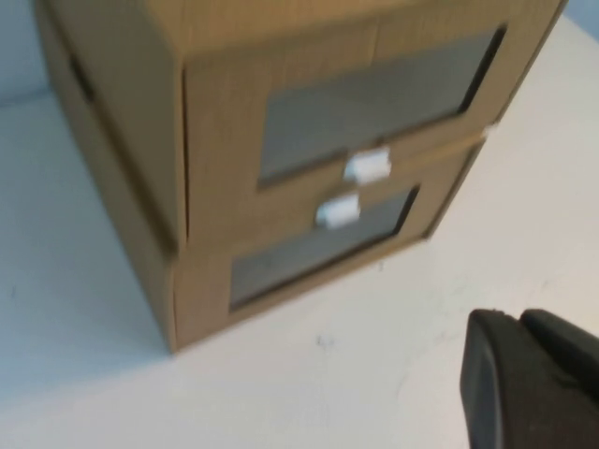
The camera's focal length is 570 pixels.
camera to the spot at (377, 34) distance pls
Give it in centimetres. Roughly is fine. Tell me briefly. From where the picture was taken, the spot at (377, 34) is about 30 cm away.
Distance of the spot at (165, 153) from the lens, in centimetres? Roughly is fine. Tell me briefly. In camera coordinates, the spot at (165, 153) has a depth of 31 cm.
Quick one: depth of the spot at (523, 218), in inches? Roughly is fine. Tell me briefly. Along the camera's viewing axis, the spot at (523, 218) is 24 in out.
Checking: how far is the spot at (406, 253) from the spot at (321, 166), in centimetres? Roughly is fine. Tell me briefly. From the spot at (406, 253) to the spot at (321, 166) it is 22 cm.
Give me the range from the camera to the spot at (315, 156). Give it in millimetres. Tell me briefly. The distance from the camera to the spot at (315, 156) is 368 mm.
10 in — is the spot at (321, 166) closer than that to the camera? No.
